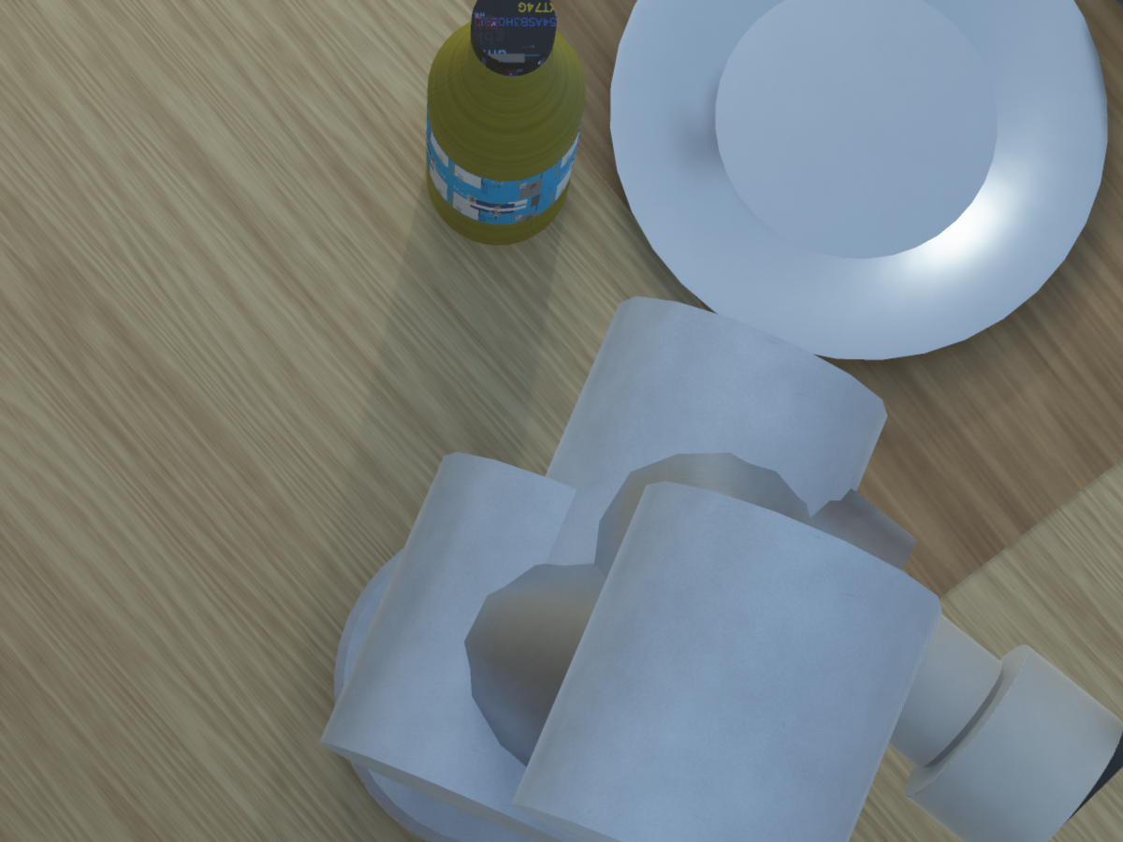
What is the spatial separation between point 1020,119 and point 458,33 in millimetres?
274

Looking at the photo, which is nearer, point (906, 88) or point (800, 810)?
point (800, 810)

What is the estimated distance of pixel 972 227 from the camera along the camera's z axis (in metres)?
1.410

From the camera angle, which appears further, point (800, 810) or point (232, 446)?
point (232, 446)

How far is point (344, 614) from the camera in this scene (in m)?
1.380

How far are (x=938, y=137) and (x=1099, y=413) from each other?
0.438 ft

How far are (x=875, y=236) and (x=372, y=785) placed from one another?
31.1 centimetres

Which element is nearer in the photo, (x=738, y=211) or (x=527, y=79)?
(x=527, y=79)

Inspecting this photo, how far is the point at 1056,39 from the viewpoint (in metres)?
1.418

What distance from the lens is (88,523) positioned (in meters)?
1.382

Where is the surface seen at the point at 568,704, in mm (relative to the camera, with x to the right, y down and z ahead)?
(2, 90, 1076)

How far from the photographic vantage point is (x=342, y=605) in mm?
1381

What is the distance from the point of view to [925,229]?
4.631 ft

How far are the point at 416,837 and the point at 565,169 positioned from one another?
276 mm

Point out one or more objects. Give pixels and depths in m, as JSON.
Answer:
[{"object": "bottle", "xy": [503, 122], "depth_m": 1.245}]

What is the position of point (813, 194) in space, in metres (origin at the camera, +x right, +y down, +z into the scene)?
(0.105, -0.095, 1.412)

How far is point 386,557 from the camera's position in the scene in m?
1.385

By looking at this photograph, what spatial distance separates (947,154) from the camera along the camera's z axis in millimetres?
1417
